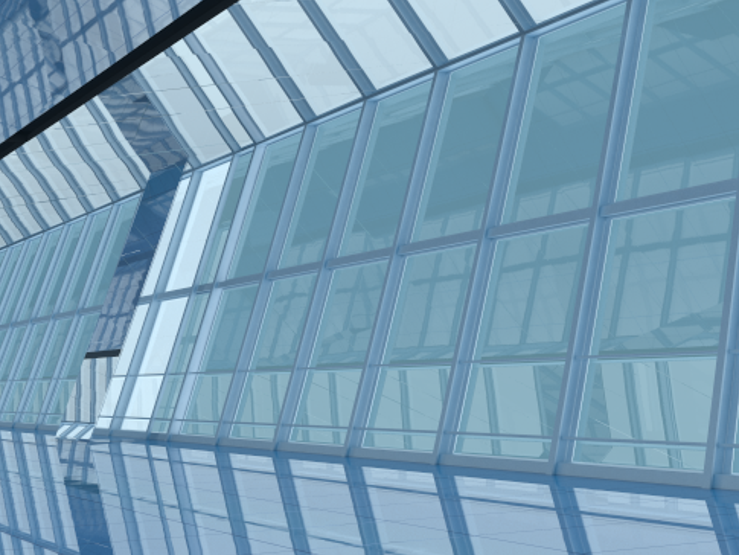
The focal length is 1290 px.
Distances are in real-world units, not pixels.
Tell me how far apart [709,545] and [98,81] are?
8.53 meters

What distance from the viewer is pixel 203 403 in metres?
39.5

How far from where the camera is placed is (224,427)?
19101 millimetres

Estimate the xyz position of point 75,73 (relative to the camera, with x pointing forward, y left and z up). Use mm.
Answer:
(12577, 2854, 1923)

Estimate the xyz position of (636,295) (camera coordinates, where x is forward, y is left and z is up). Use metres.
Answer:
(44.05, -8.73, -0.50)

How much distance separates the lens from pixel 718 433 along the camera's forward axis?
10.2 m

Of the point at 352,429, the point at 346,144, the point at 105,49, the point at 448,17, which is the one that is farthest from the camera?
the point at 346,144

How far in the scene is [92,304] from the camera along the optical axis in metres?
48.0

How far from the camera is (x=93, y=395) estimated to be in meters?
21.5

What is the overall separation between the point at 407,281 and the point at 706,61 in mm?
16127

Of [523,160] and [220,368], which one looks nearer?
[220,368]

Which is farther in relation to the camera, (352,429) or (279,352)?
(279,352)

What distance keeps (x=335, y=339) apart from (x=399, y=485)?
27.6 meters

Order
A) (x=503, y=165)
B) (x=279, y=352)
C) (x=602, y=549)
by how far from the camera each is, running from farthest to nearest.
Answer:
1. (x=279, y=352)
2. (x=503, y=165)
3. (x=602, y=549)

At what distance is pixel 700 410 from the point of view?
147 feet

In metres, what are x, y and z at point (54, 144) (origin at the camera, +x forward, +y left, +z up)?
(16.80, 4.02, 1.68)

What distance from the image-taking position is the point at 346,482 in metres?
11.5

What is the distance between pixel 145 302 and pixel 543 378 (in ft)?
72.0

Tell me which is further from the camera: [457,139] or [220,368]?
[457,139]

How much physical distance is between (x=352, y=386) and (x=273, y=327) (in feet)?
9.51

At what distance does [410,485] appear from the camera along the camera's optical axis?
435 inches

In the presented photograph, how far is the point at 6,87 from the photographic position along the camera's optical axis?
1352cm

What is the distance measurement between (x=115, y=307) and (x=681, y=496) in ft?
46.7
